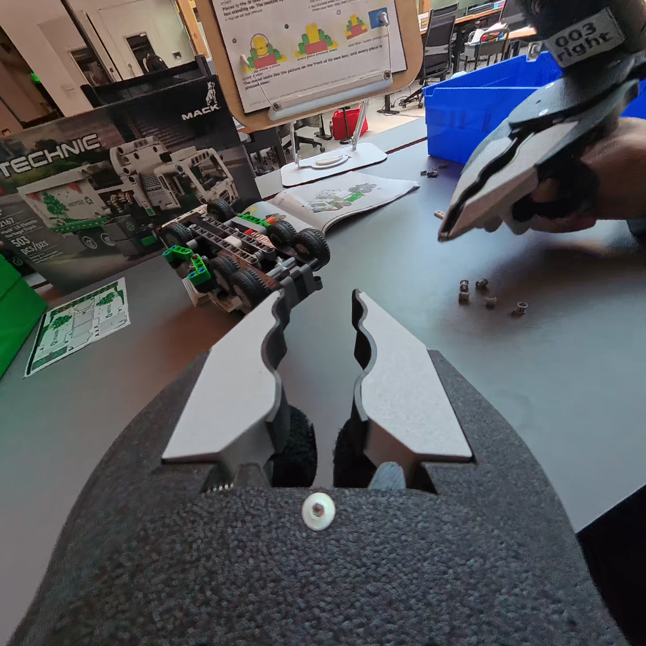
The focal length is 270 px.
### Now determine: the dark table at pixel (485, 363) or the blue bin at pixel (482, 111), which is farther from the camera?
The blue bin is more distant.

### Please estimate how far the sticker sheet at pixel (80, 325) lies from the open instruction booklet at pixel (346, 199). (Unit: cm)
Roughly 41.9 cm in a straight line.

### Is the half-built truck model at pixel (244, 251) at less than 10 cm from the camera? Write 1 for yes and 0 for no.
0

